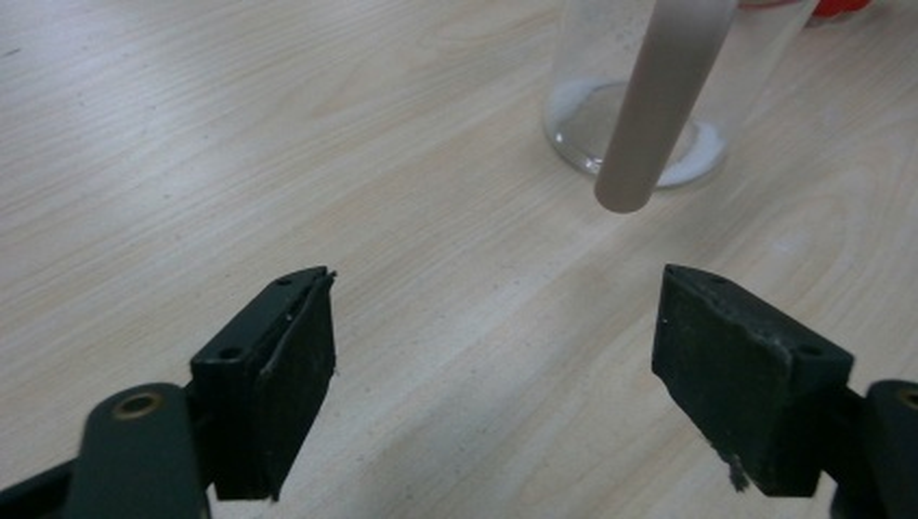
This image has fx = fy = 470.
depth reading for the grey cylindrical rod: 11.5 centimetres.
